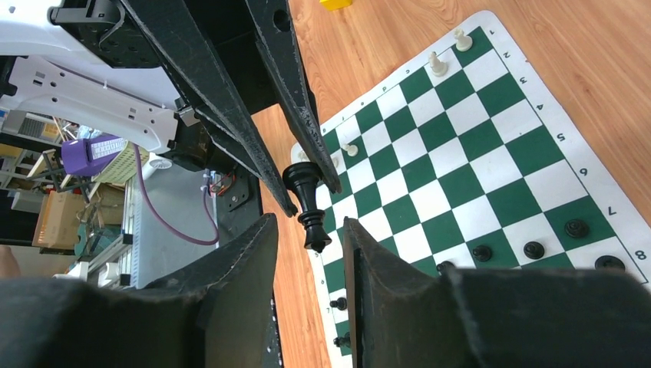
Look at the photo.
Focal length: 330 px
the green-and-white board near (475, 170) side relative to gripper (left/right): Right.
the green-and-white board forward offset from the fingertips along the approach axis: 148 mm.
